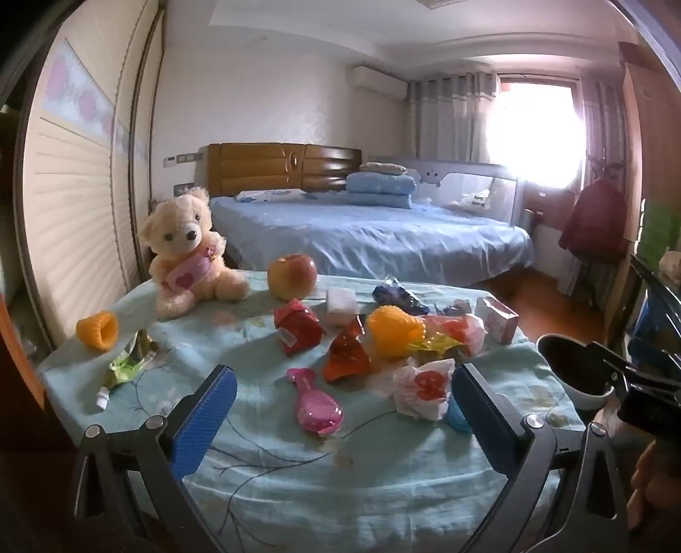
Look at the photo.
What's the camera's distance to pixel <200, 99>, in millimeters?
1658
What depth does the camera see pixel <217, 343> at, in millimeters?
343
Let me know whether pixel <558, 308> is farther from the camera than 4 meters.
no
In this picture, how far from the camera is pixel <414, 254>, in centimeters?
79.3
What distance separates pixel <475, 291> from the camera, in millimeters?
547
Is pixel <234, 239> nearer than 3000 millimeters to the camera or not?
yes
